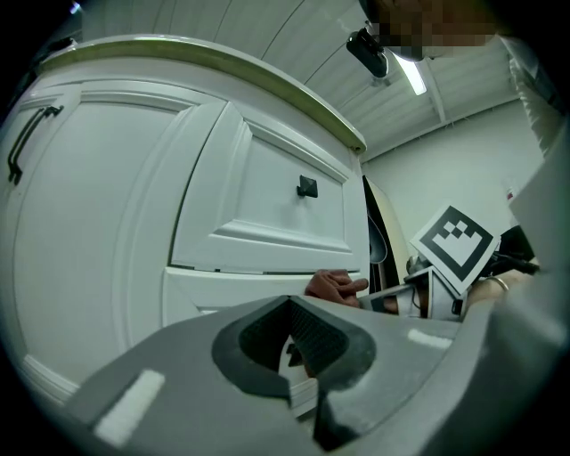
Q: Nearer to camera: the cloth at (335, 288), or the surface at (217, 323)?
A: The surface at (217, 323)
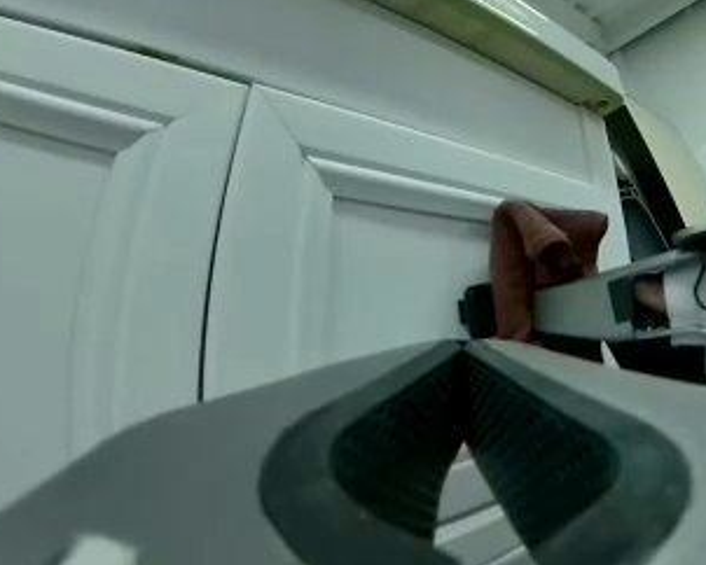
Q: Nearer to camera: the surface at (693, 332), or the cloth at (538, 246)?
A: The surface at (693, 332)
